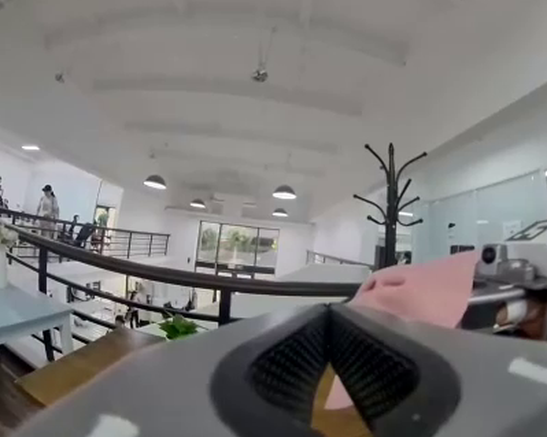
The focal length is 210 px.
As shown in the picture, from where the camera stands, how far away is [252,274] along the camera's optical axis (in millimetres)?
7677

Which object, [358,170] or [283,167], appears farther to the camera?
[283,167]

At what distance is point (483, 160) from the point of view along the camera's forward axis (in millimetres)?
2184

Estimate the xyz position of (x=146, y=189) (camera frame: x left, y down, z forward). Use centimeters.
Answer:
(410.4, -85.8, 636.1)

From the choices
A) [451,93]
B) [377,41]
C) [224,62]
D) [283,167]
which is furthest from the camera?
[283,167]

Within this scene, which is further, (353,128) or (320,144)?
(320,144)

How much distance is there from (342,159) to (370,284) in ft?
15.328

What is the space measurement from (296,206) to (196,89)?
507.7 cm

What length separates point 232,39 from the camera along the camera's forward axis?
2.245 meters

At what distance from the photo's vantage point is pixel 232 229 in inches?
303.79

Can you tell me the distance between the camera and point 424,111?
1.584m

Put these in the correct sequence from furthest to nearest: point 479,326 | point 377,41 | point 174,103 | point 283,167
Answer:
point 283,167, point 174,103, point 377,41, point 479,326

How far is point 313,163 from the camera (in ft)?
17.567

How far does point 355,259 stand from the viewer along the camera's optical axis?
12.326ft

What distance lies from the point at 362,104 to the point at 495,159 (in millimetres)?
2441

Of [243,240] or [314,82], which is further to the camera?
[243,240]

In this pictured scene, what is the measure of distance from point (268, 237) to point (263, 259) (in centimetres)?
82.8

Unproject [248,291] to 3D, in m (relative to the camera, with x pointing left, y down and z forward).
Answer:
(0.141, 0.392, 1.113)

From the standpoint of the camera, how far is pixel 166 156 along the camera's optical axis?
5660mm

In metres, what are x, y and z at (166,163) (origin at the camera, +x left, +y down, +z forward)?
(3.255, -1.585, 6.011)

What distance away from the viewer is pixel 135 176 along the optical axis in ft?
18.959

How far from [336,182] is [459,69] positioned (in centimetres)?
358.9

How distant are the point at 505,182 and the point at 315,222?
5570 mm
